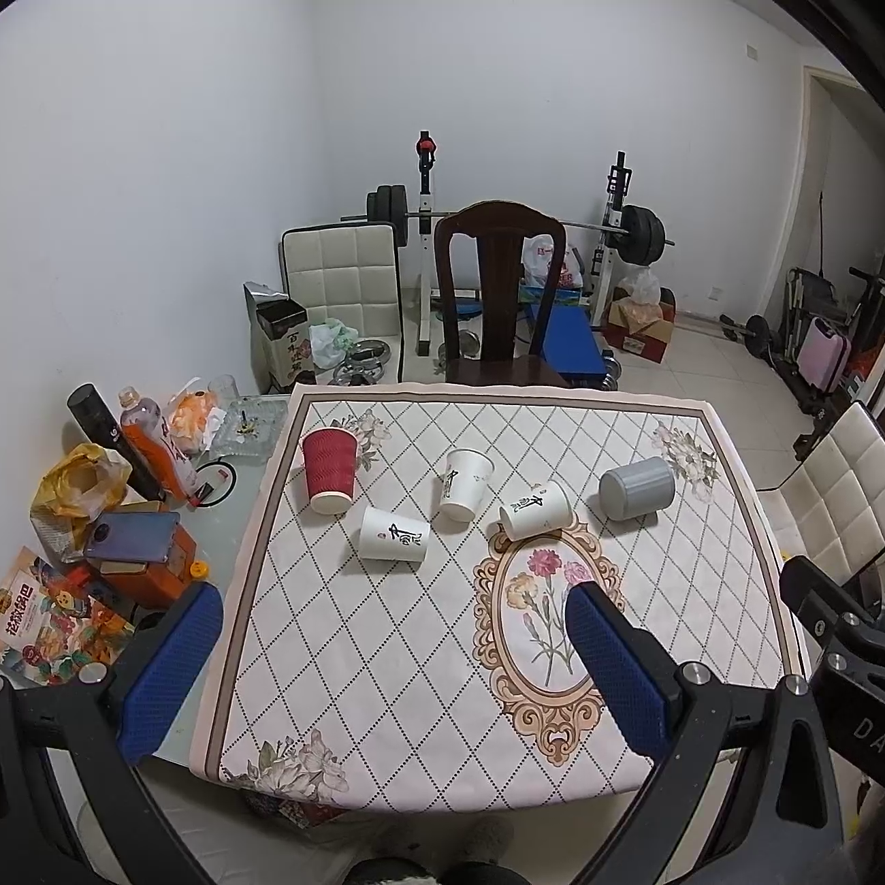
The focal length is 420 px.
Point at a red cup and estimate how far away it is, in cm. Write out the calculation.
Location: (329, 470)
Edges: (330, 427), (330, 515)
Size in the image = 515 - 427 = 88 px
True size ≈ 13.4 cm
Depth = focal length × true size / size in the image = 420 × 13.4 / 88 = 64.0 cm
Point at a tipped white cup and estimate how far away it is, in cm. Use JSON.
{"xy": [535, 511], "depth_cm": 54.2}
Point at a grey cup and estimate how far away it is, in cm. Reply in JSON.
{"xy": [637, 487], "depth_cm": 53.1}
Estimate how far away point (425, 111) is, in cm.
152.3
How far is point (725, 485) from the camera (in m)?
0.60
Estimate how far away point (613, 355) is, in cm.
199.0
